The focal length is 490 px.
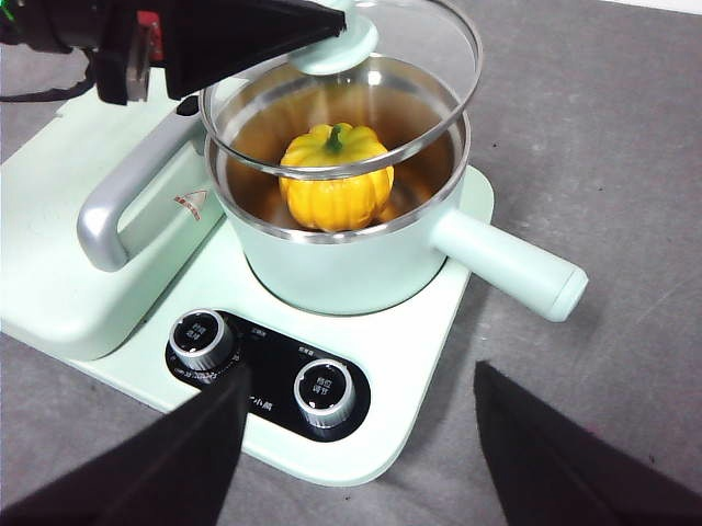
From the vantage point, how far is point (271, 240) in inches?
10.50

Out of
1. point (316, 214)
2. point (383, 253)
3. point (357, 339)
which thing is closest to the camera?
point (383, 253)

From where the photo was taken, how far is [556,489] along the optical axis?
0.259ft

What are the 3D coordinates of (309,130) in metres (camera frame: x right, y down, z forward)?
(-0.036, -0.095, 0.361)

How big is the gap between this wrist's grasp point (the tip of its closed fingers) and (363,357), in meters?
0.184

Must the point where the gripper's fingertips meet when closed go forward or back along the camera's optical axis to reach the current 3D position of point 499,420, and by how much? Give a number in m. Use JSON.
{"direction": "back", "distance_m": 0.023}

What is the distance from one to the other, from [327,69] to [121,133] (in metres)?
0.196

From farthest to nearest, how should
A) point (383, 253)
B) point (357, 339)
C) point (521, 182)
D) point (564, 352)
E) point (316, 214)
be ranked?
point (521, 182) → point (564, 352) → point (316, 214) → point (357, 339) → point (383, 253)

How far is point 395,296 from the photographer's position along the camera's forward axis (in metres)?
0.315

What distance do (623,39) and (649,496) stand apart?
630 millimetres

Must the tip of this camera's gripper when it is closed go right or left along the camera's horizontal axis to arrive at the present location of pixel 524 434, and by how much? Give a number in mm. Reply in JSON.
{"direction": "right", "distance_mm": 28}

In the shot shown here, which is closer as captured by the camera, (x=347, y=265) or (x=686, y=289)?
(x=347, y=265)

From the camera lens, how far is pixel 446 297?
32.5 centimetres

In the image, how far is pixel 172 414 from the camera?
9.5 centimetres

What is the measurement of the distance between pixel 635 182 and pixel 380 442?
336 millimetres

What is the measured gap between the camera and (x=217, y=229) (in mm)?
369

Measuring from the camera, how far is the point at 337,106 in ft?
1.162

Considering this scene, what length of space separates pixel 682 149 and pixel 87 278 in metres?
0.508

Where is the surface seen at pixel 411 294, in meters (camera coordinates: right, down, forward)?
(0.034, 0.022, 0.324)

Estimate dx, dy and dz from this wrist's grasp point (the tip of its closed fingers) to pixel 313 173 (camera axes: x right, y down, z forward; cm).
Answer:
(-2.5, -7.5, 12.9)

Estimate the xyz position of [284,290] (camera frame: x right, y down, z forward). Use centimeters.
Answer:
(-4.8, 1.9, 31.8)

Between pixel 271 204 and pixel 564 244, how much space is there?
240 millimetres

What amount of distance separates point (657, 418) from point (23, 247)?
1.416 feet

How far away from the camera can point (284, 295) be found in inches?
12.69

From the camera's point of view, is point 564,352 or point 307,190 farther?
point 564,352

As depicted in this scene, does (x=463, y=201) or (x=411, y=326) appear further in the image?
(x=463, y=201)

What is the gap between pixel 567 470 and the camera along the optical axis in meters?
0.075
